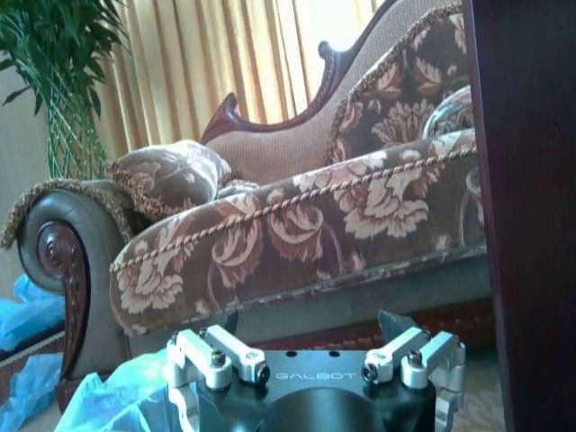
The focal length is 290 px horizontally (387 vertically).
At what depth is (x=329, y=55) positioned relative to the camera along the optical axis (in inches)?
65.09

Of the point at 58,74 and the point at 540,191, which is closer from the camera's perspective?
the point at 540,191

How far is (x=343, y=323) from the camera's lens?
30.84 inches

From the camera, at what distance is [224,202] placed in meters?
0.772

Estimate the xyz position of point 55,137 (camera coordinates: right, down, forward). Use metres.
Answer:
(-1.501, -0.403, 1.844)

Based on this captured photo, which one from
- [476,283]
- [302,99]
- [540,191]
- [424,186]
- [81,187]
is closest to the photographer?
[540,191]

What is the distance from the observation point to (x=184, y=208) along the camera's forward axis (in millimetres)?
942

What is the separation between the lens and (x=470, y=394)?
70.2 centimetres

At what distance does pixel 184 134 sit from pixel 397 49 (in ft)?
5.824

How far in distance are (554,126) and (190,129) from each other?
7.998ft

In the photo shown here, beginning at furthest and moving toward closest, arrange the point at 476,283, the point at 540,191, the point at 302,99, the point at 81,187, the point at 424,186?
1. the point at 302,99
2. the point at 81,187
3. the point at 476,283
4. the point at 424,186
5. the point at 540,191

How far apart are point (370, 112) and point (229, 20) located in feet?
4.994

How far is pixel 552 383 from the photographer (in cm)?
36.9

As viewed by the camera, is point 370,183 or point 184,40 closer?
point 370,183

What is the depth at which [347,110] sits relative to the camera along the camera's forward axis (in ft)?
4.240

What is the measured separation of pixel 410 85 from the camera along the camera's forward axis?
1256mm

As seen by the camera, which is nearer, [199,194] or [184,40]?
[199,194]

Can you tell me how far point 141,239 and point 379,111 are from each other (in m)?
0.990

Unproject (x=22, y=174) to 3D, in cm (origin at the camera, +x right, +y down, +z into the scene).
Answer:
(-196.6, -25.9, 211.7)

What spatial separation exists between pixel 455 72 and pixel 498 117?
105.0 centimetres

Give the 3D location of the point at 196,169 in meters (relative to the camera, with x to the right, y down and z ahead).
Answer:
(-0.340, -0.140, 1.052)

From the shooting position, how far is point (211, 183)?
116.2cm

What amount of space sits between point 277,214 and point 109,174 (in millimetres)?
578
